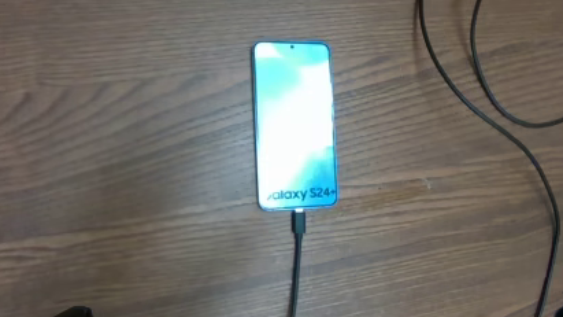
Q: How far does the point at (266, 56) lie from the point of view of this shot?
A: 42.2 cm.
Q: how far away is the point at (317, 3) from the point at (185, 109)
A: 16.7 cm.
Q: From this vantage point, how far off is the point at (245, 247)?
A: 41.3 cm.
